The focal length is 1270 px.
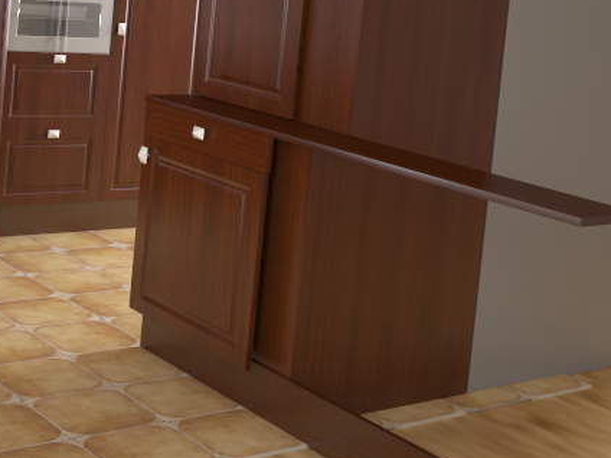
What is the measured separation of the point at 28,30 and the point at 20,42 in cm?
6

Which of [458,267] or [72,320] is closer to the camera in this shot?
[458,267]

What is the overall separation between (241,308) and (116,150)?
209 centimetres

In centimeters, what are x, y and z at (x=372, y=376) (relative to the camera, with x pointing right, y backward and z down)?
(19, -369, 41)

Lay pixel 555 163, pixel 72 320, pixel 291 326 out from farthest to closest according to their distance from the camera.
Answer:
pixel 72 320 > pixel 555 163 > pixel 291 326

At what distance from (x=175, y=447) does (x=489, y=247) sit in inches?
45.5

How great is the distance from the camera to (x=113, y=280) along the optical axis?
15.7 ft

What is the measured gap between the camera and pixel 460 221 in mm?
3782

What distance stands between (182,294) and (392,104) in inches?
33.2

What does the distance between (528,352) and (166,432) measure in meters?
1.27

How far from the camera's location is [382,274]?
11.9 feet

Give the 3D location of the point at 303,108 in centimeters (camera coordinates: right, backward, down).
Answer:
(-1, -358, -34)

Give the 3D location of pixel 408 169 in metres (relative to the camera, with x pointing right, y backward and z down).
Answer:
(0.24, -2.98, -0.14)

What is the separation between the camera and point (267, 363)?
3576 millimetres

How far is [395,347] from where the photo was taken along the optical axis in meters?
3.73

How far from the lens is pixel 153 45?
544 cm

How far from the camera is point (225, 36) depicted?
12.5 feet

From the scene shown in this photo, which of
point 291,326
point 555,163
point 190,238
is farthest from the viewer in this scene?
point 555,163

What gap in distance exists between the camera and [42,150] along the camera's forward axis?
5.23m

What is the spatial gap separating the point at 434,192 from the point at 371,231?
9.9 inches

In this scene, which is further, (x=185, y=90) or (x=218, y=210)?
(x=185, y=90)

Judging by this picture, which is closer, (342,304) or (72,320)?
(342,304)

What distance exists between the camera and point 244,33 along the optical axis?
3.74 meters
